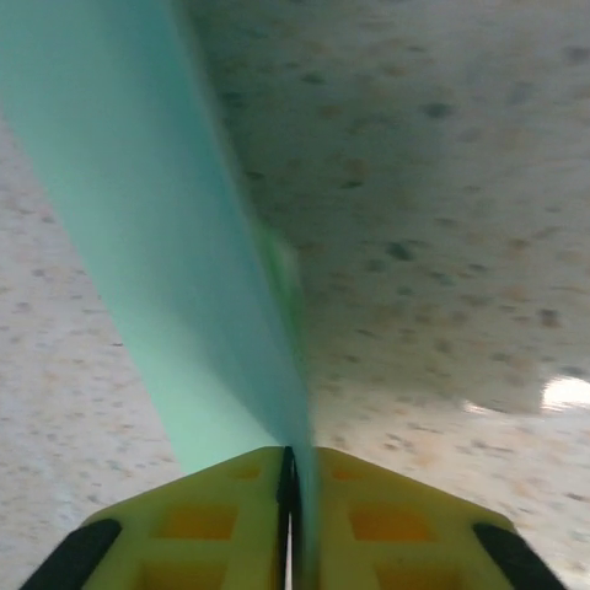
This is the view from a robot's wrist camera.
Query: what's the side-to-side gap from the fingers to the paper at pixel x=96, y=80
1. left: 4.7 cm
2. right: 4.7 cm
Result: 1.
Query: How far does the hand need to go straight ahead to be even with the paper?
1. 5.3 cm
2. 8.4 cm
3. 3.3 cm
Result: 1.
Query: How far should the fingers shift up or down, in the wrist frame, to be in line with the paper?
1. down: 6.7 cm
2. up: 6.7 cm
Result: 2.
